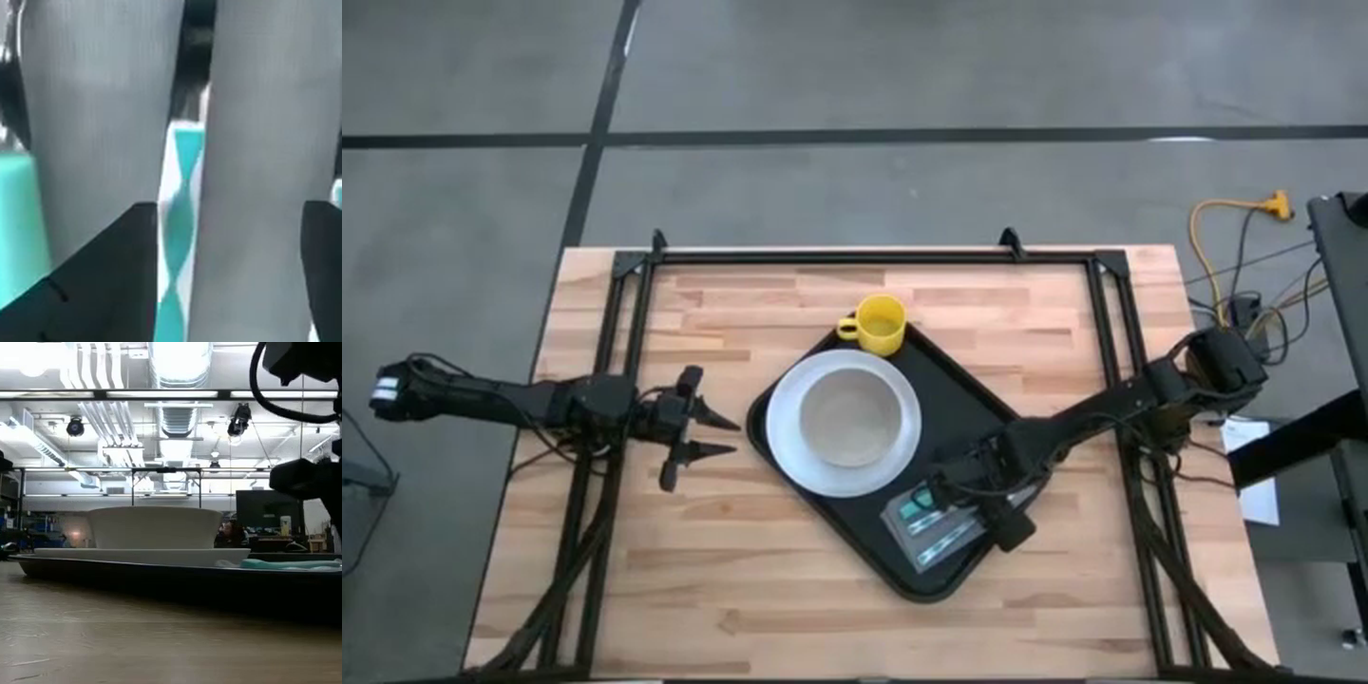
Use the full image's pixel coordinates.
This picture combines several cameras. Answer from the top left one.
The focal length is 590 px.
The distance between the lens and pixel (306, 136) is 4.3 inches.
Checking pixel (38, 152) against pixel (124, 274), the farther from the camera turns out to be pixel (38, 152).
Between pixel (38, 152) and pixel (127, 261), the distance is 1.5 inches.
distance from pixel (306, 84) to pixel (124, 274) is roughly 2.0 inches
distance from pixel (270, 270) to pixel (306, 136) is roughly 1.3 inches
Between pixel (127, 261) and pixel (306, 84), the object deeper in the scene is pixel (306, 84).
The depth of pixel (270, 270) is 5.1 inches.
